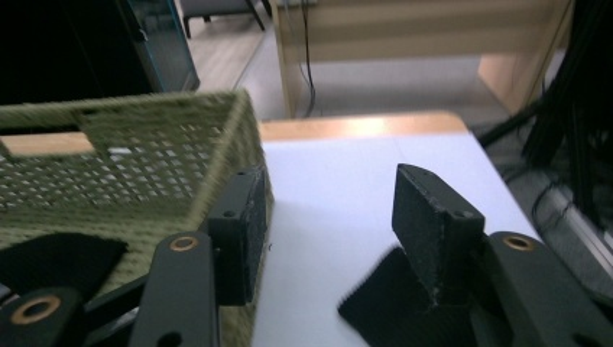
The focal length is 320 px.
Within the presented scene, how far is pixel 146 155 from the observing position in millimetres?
273

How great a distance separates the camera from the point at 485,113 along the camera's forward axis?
163.5cm

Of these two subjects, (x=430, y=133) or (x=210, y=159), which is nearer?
(x=210, y=159)

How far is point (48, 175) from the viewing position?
0.958 ft

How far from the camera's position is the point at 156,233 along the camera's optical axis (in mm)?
282

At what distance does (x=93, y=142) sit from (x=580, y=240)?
4.335ft

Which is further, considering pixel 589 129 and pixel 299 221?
pixel 589 129

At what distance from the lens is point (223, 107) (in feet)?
0.79

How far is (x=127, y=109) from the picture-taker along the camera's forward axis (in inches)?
9.59

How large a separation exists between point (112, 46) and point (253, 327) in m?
1.40

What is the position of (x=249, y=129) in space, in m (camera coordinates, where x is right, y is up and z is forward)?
(-0.041, 0.032, 0.227)

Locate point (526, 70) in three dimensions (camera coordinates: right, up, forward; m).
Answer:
(1.051, 0.490, 1.482)

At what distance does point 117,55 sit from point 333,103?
1.13 m

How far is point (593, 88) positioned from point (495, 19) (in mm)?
484

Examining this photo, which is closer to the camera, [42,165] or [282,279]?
[282,279]

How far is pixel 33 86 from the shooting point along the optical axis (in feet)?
3.99

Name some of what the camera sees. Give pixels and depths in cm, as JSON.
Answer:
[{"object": "black cloth", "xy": [383, 297], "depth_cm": 22.1}]

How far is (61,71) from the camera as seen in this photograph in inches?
46.46
